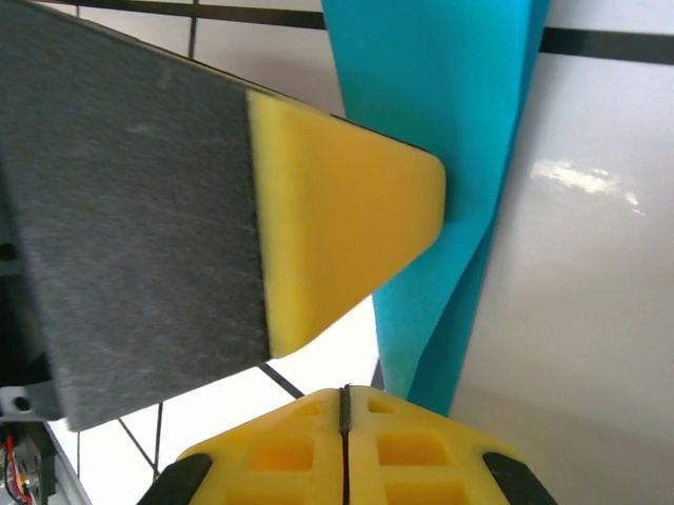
What 3D move, in the hand's own frame, puts the fingertips on the paper @ (443, 105)? -> 1.9 cm right, then 6.3 cm up, then 1.8 cm forward
